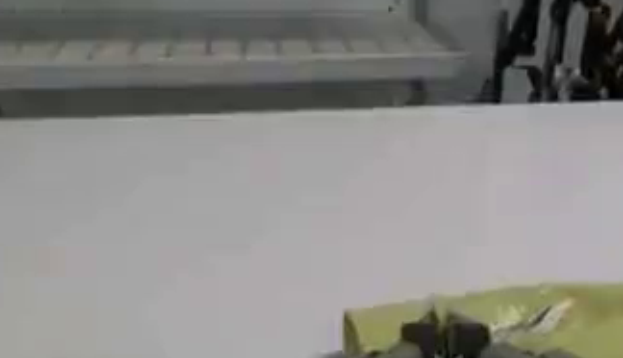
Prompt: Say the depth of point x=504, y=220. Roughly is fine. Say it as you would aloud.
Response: thirty-nine centimetres

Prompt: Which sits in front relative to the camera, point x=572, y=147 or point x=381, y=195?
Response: point x=381, y=195

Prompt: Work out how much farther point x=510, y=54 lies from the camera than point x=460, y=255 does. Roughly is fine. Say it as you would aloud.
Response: ninety-five centimetres

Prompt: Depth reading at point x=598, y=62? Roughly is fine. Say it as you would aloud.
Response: one hundred nine centimetres

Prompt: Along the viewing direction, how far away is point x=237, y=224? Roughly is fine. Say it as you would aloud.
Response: thirty-nine centimetres

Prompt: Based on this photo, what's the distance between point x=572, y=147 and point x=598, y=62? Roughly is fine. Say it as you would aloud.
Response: sixty-eight centimetres

